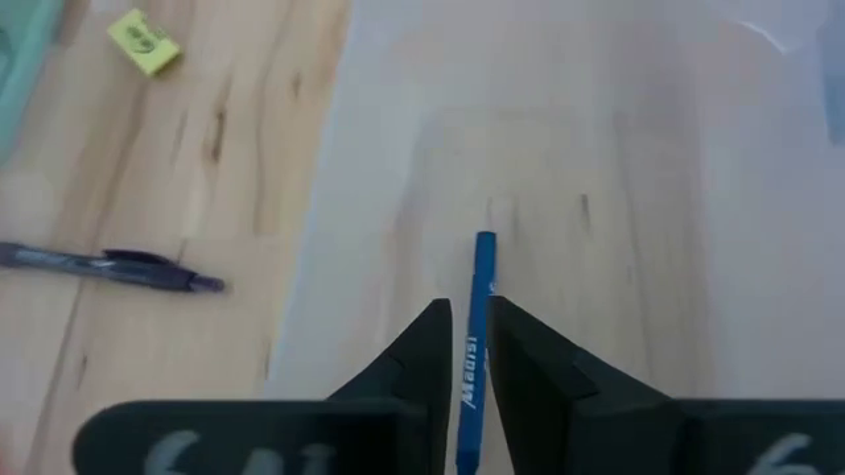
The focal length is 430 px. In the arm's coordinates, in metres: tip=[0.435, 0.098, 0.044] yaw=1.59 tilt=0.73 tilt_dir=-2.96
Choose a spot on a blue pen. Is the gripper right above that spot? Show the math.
Blue pen: pixel (470, 426)
Spot straight below the gripper: (474, 340)
Offset right in the picture: about -0.002 m
Offset up in the picture: about -0.027 m
Picture right, in the arm's axes = (cos(yaw), sin(yaw)) = (cos(1.59), sin(1.59)) = (-0.019, 1.000)
Picture up, in the arm's axes = (-sin(yaw), cos(yaw)) = (-1.000, -0.019)
Move = offset right * picture right + offset up * picture up = -0.002 * (-0.019, 1.000) + (-0.027) * (-1.000, -0.019) = (0.027, -0.001) m
Target = tip + move = (0.435, 0.098) + (0.027, -0.001) = (0.462, 0.097) m
Length of the move = sqrt(0.027^2 + (-0.001)^2) = 0.027 m
Lined up (within 0.02 m)? 0.027 >= 0.02, so no
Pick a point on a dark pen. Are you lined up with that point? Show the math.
Dark pen: pixel (136, 268)
Spot straight below the gripper: (474, 340)
Offset right in the picture: about -0.133 m
Offset up in the picture: about 0.030 m
Picture right, in the arm's axes = (cos(yaw), sin(yaw)) = (cos(1.59), sin(1.59)) = (-0.019, 1.000)
Picture up, in the arm's axes = (-sin(yaw), cos(yaw)) = (-1.000, -0.019)
Move = offset right * picture right + offset up * picture up = -0.133 * (-0.019, 1.000) + 0.030 * (-1.000, -0.019) = (-0.027, -0.134) m
Target = tip + move = (0.435, 0.098) + (-0.027, -0.134) = (0.408, -0.036) m
Length of the move = sqrt((-0.027)^2 + (-0.134)^2) = 0.137 m
Lined up (within 0.02 m)? 0.137 >= 0.02, so no
